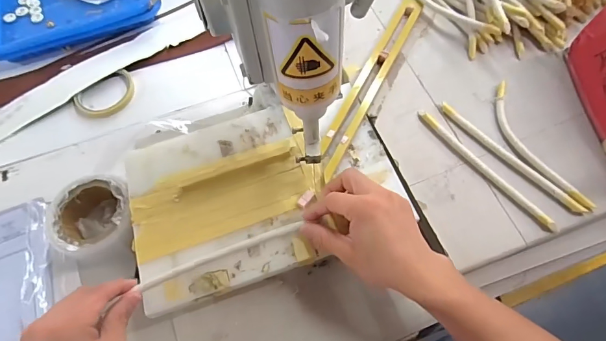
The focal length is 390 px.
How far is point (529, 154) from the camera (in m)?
0.442
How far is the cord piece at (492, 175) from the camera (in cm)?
44.1
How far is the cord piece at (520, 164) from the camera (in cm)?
44.4
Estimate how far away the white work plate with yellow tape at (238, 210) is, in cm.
44.6
